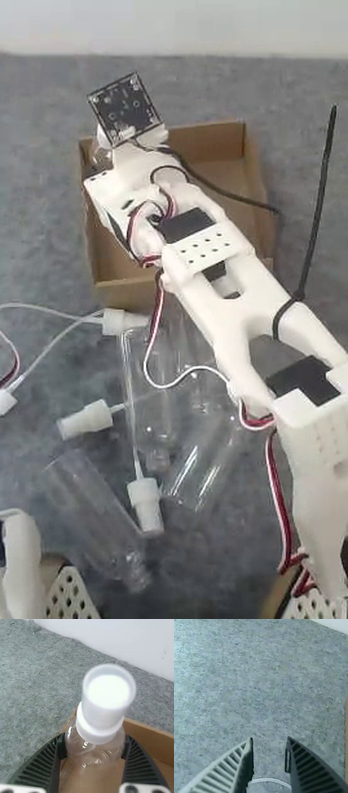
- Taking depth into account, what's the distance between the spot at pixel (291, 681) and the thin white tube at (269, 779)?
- Roughly 0.130 m
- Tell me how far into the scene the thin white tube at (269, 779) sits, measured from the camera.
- Roughly 0.225 m
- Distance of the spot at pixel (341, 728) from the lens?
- Roughly 0.275 m
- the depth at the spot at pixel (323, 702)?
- Roughly 0.288 m
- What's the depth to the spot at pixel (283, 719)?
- Roughly 0.265 m
